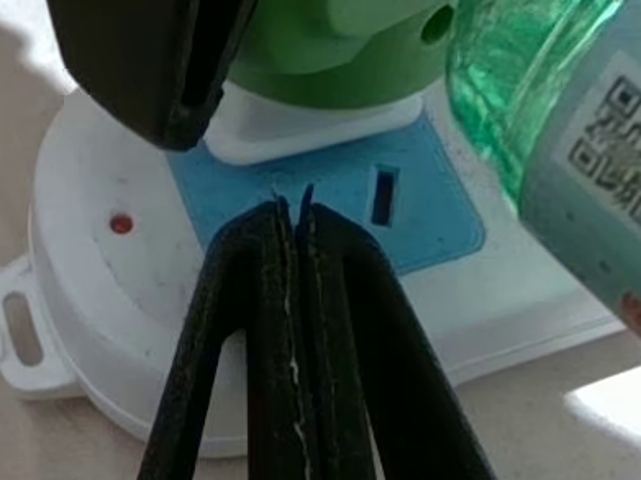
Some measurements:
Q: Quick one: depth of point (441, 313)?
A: 15.4 cm
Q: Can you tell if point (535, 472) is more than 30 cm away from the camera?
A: No
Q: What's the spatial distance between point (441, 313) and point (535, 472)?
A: 2.7 cm
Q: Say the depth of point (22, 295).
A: 17.1 cm
